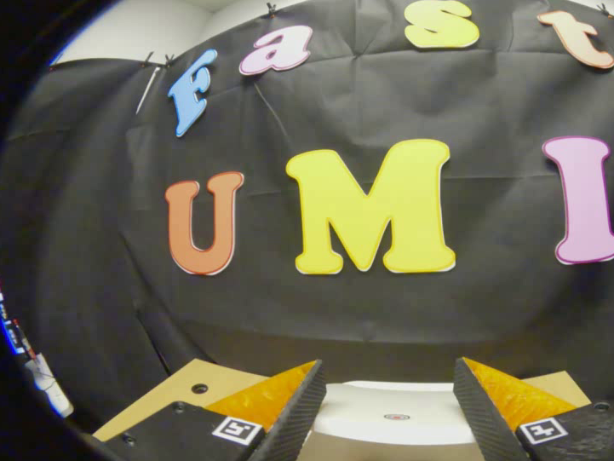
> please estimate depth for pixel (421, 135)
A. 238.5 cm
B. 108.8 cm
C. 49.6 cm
C. 49.6 cm
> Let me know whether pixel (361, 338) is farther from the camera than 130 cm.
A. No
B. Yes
A. No
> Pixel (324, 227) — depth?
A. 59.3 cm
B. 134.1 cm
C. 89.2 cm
A. 59.3 cm
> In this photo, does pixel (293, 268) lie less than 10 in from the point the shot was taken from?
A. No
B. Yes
A. No
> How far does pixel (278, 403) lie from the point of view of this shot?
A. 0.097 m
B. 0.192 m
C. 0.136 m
A. 0.097 m
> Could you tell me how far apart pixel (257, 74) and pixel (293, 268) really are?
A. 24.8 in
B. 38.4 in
A. 24.8 in
